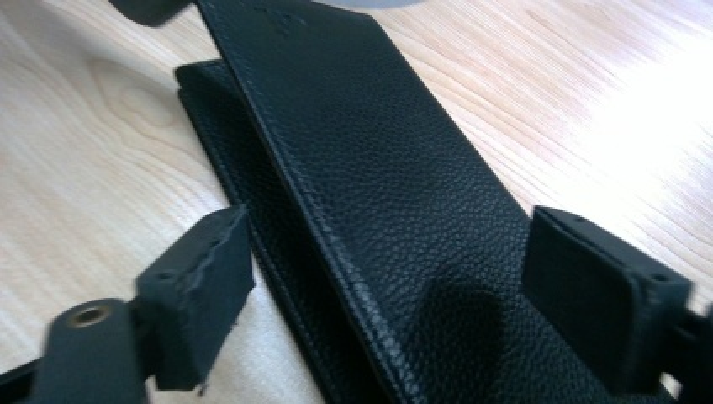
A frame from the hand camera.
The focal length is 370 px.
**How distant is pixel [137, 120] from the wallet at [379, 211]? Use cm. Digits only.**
10.3

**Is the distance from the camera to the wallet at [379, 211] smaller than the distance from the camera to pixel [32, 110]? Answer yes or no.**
yes

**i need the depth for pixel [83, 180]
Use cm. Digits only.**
12.1

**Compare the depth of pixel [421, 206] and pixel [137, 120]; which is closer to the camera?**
pixel [421, 206]

